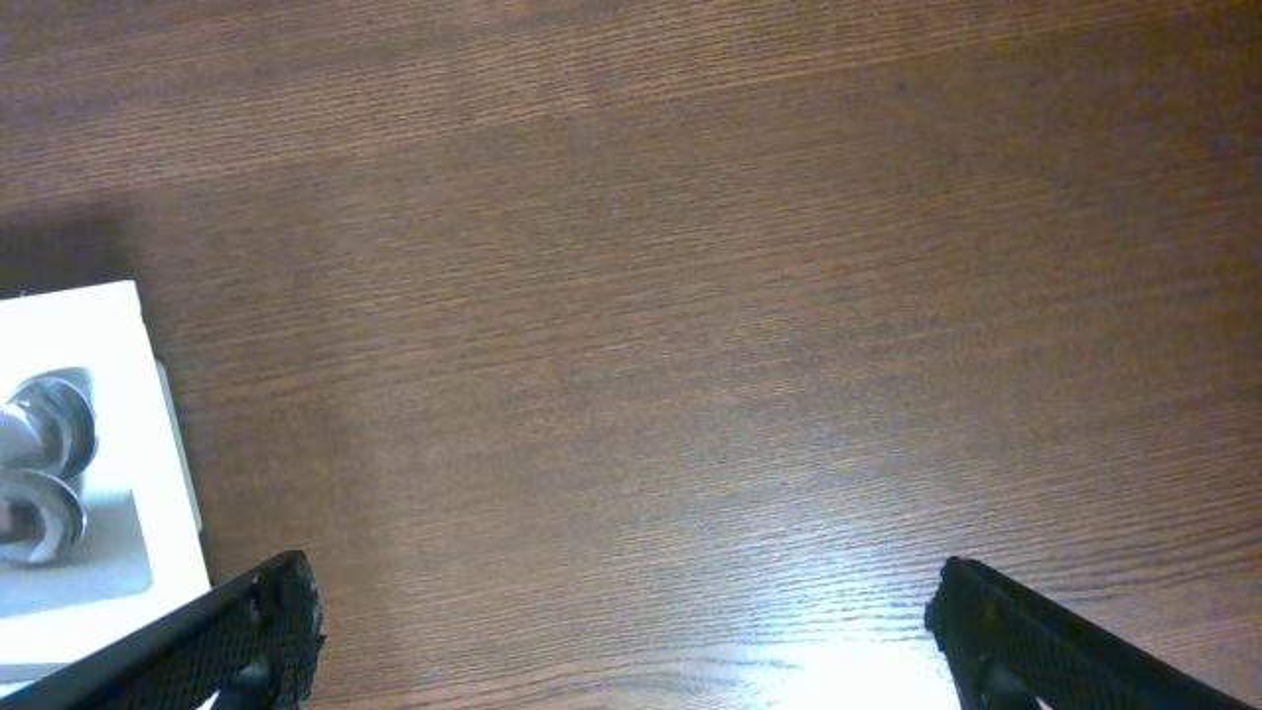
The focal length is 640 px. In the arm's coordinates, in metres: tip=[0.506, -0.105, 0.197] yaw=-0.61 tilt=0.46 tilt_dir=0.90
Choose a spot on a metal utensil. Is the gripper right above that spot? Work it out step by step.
Metal utensil: pixel (42, 505)
Where the gripper would land: (614, 441)
Gap right in the image ≈ -0.223 m
Gap up in the image ≈ -0.023 m
Image right, in the arm's axes = (cos(yaw), sin(yaw)) = (cos(-0.61), sin(-0.61)) = (0.820, -0.573)
Image up, in the arm's axes = (-sin(yaw), cos(yaw)) = (0.573, 0.820)
Move = gap right × image right + gap up × image up = -0.223 × (0.820, -0.573) + (-0.023) × (0.573, 0.820) = (-0.196, 0.109) m
Target = tip + move = (0.506, -0.105) + (-0.196, 0.109) = (0.310, 0.004) m
Length of the move = √((-0.196)² + 0.109²) = 0.224 m
Lined up (within 0.02 m)? 0.224 ≥ 0.02, so no
